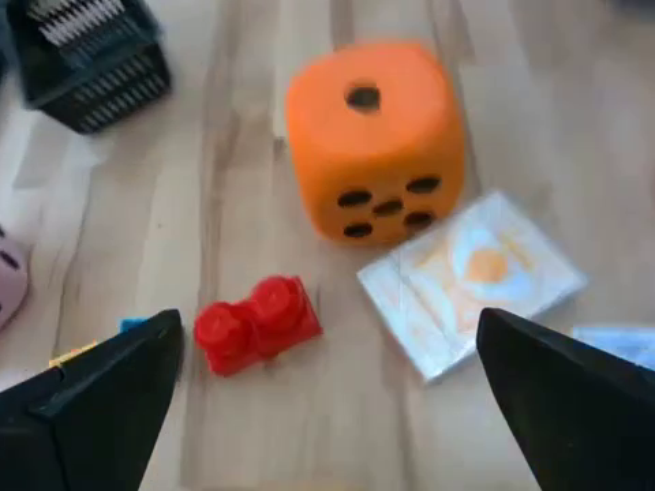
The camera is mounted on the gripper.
> between the red brick @ (258, 323) and point (143, 158) which is further from camera
Point (143, 158)
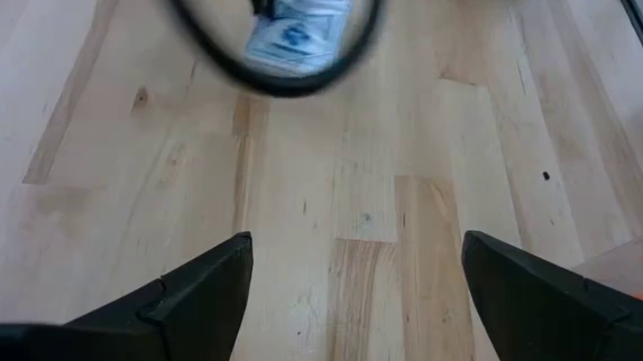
> between point (77, 354) and point (487, 165) which is further from camera
Point (487, 165)
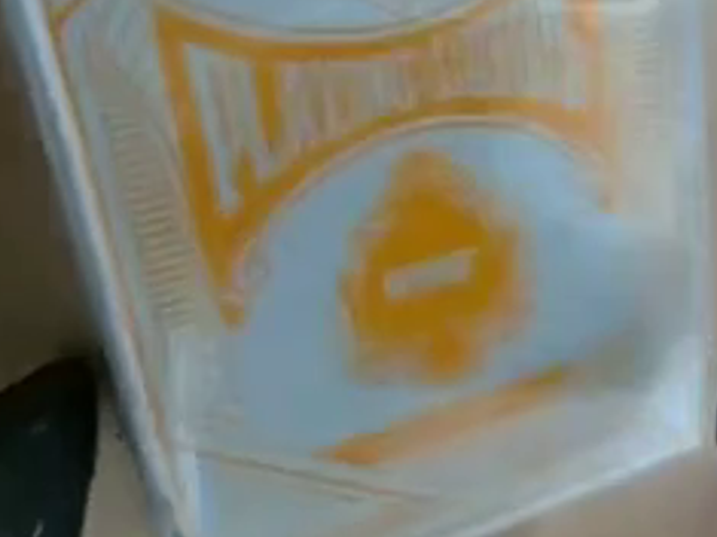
> between the white-orange card pack @ (358, 160) and point (544, 468) which is further from camera
Point (544, 468)
